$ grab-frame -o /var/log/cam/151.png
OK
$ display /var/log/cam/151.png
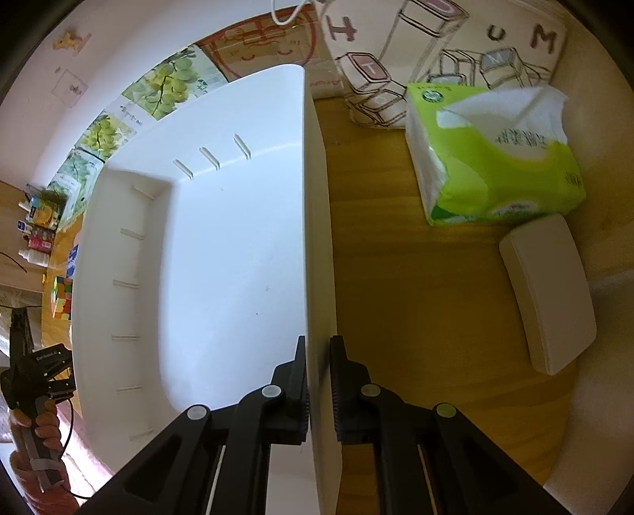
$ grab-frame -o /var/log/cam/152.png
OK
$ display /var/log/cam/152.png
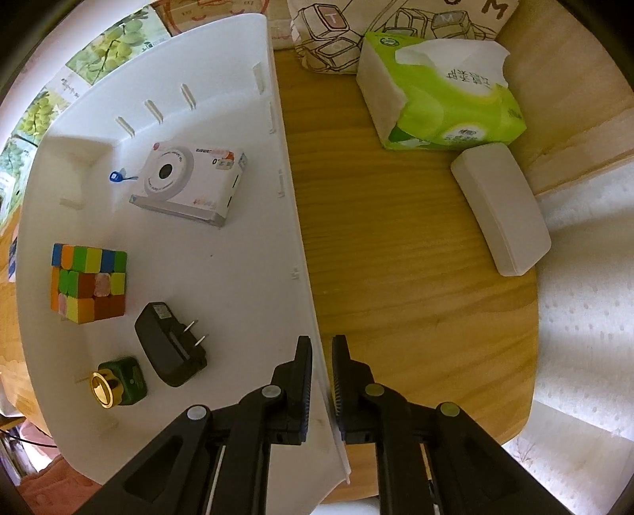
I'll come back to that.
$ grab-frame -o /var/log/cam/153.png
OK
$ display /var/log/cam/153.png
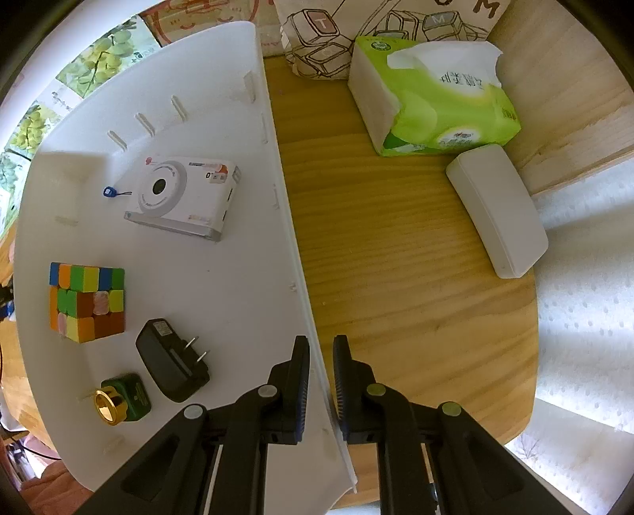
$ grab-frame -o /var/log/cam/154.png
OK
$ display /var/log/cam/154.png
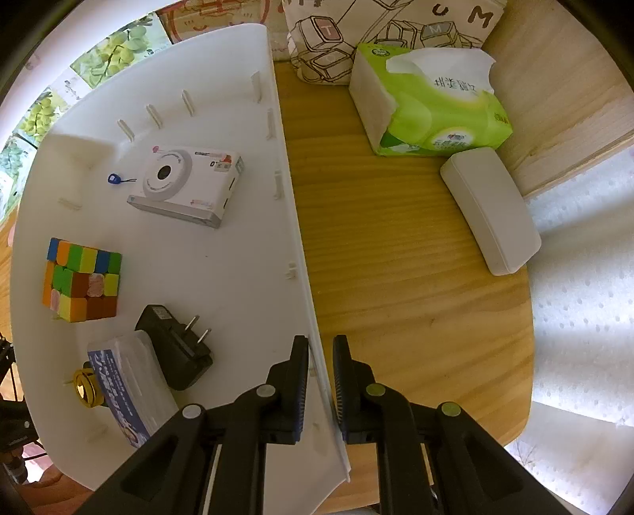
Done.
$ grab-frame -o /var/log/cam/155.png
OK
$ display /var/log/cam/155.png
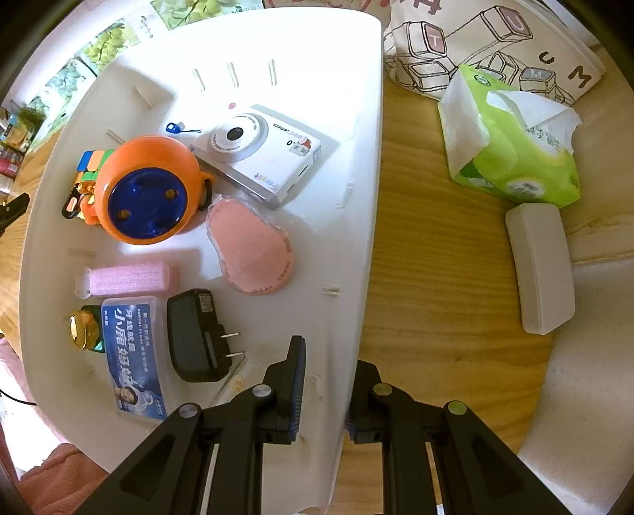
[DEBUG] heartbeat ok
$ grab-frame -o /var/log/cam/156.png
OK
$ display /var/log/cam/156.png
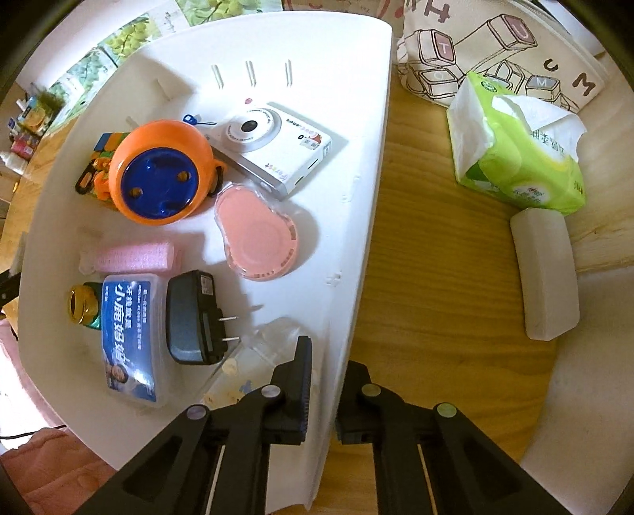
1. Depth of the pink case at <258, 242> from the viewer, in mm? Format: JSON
{"value_mm": 148}
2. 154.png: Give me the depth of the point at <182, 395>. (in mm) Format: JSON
{"value_mm": 151}
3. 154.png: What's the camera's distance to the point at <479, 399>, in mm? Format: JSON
{"value_mm": 167}
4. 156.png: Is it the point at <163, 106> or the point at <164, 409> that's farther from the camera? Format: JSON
{"value": "point at <163, 106>"}
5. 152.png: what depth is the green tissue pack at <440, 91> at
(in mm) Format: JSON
{"value_mm": 113}
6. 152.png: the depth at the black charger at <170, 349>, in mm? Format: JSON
{"value_mm": 137}
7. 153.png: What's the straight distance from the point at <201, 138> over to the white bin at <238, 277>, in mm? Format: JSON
{"value_mm": 131}
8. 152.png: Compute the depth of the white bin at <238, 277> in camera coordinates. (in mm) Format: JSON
{"value_mm": 165}
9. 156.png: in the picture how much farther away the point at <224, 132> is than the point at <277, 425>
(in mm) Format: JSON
{"value_mm": 83}
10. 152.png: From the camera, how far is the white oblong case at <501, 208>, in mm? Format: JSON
{"value_mm": 149}
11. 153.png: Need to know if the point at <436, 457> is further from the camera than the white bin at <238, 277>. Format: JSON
{"value": false}
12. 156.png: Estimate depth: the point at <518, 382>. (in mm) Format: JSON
{"value_mm": 147}
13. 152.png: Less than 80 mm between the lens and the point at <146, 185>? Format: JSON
{"value": false}
